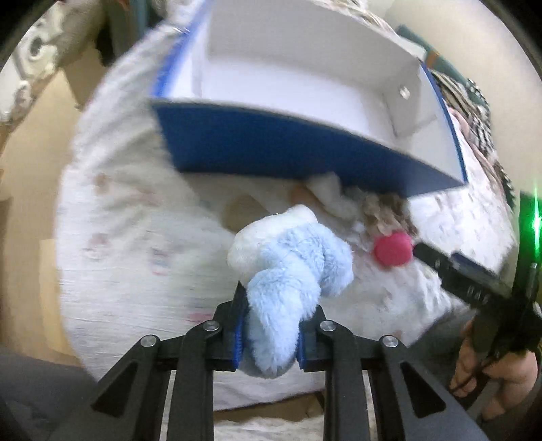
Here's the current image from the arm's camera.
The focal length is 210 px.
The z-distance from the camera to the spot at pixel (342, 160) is 15.4 cm.
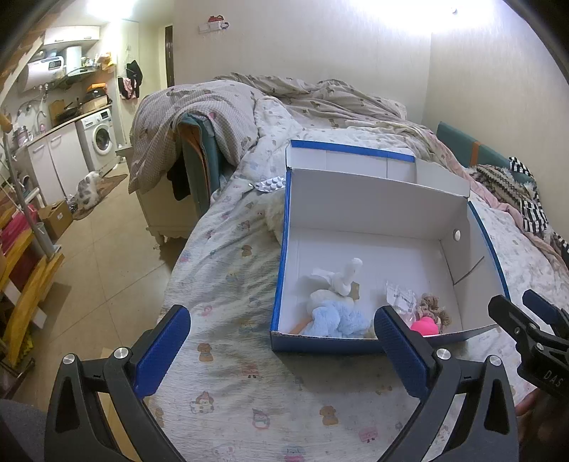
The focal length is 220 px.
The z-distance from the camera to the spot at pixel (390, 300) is 30.3 cm.
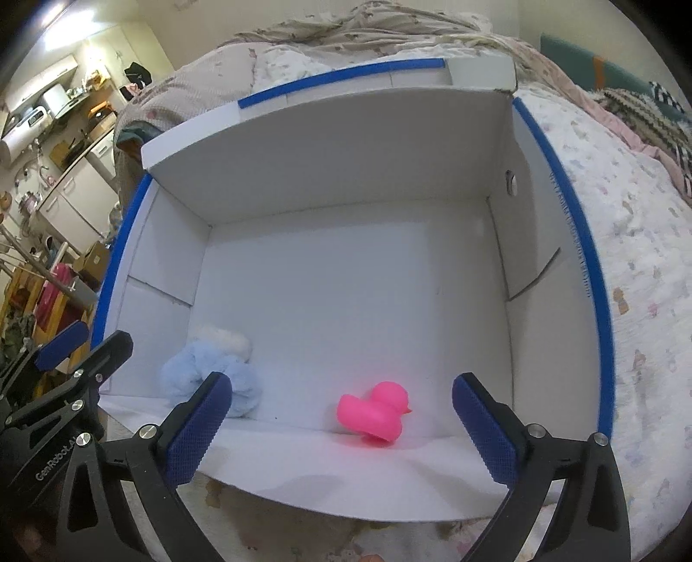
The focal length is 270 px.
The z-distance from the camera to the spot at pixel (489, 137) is 15.4 cm.
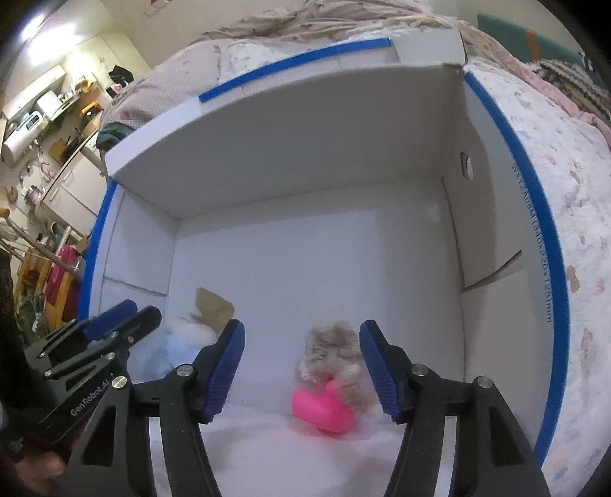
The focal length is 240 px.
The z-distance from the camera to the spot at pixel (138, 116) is 35.3 cm.
